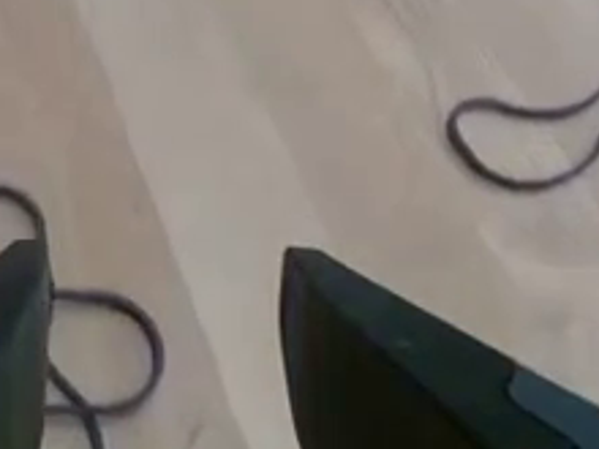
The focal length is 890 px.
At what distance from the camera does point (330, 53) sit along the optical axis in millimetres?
303

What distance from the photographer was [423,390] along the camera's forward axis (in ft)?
0.252

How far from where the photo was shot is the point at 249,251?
0.822 ft

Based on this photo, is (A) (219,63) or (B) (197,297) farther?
(A) (219,63)

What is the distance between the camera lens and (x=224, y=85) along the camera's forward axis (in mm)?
279

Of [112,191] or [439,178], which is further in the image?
[439,178]

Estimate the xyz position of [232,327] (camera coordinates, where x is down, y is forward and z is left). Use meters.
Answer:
(0.027, 0.236, 0.018)

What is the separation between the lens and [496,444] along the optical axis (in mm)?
69

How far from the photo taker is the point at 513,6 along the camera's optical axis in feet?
1.138

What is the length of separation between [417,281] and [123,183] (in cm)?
8.7

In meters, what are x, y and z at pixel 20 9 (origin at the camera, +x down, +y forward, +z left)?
(-0.069, 0.268, 0.089)

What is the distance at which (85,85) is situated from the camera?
0.856 feet

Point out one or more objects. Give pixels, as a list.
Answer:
- dark band (77, 346)

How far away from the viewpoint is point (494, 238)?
0.283 meters

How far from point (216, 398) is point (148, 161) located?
0.071 meters

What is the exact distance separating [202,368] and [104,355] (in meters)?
0.025
